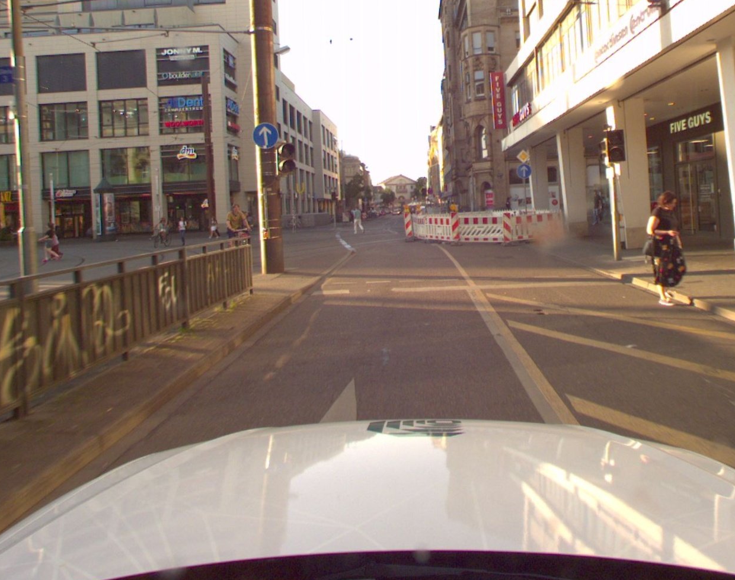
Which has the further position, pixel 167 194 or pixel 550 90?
pixel 167 194

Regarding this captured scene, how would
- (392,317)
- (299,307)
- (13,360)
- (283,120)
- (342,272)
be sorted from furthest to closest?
(283,120) → (342,272) → (299,307) → (392,317) → (13,360)

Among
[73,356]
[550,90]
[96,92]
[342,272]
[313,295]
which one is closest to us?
[73,356]

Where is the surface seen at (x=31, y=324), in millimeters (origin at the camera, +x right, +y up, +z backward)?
(-2399, -220, -4375)

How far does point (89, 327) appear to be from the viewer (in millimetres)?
5177

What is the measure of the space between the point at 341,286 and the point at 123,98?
1917 inches

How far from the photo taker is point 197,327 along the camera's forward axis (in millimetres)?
7242

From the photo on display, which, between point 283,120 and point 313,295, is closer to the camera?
point 313,295

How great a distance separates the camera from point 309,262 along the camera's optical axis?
55.4 feet

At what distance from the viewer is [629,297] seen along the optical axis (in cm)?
880

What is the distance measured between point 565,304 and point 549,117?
12.2 meters

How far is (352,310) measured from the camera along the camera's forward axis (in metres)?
8.64

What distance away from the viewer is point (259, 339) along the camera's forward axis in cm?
724

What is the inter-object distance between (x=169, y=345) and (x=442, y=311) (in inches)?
147

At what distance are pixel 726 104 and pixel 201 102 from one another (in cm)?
4827

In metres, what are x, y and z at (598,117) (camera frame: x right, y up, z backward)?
(7.74, 5.68, -18.18)

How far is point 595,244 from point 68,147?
1974 inches

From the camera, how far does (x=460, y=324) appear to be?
7.40 metres

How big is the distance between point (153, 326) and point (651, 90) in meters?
13.3

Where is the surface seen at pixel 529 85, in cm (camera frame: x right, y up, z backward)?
(704, 876, -2362)

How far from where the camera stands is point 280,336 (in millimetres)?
7162

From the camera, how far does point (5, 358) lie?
4.16 meters

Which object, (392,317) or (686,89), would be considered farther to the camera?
(686,89)
